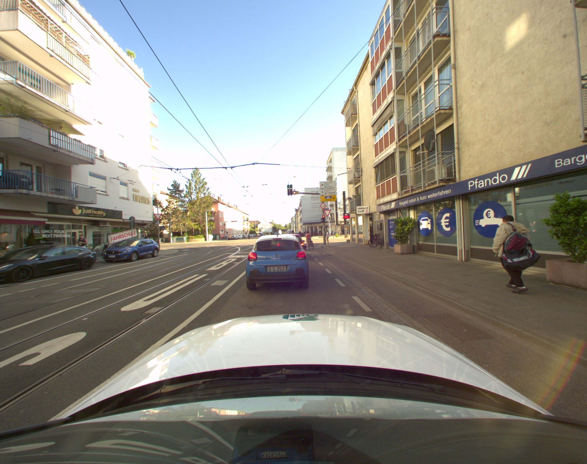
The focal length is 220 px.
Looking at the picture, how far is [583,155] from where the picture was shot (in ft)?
14.7

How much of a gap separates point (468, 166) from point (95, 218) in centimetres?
2376

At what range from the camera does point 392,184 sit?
1241 centimetres

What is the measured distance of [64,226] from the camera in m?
18.2

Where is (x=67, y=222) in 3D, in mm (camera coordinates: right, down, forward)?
(-16317, -601, 15594)

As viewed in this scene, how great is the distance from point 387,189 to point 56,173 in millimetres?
22227

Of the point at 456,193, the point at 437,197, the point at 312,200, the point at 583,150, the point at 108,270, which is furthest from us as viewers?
the point at 312,200

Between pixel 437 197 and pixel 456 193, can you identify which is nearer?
pixel 456 193

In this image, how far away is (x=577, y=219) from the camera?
14.2 ft

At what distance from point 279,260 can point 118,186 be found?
2113cm

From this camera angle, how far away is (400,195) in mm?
11406

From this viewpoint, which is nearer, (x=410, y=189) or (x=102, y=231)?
(x=410, y=189)

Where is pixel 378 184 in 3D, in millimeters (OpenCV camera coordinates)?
(5245, -2954, 14307)

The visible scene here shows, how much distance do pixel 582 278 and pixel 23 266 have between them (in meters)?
17.6

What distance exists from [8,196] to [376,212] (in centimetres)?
2107

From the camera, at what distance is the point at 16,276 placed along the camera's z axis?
8.90 metres

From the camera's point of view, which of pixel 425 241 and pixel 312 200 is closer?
pixel 425 241

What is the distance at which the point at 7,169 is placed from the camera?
12.8m

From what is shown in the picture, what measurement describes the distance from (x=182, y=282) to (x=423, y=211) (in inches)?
427

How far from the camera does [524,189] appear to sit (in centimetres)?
799

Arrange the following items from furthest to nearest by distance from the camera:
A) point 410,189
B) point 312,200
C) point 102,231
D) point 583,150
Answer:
point 312,200 → point 102,231 → point 410,189 → point 583,150

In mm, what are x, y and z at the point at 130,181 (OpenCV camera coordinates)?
(-14153, -4130, 18575)

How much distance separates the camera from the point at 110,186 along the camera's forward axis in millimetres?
18622
